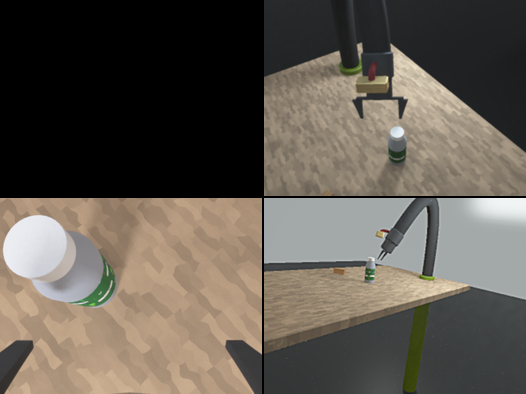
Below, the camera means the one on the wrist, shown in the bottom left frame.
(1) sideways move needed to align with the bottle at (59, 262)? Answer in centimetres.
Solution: left by 3.1 cm
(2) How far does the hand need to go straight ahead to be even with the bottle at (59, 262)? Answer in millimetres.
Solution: approx. 10 mm
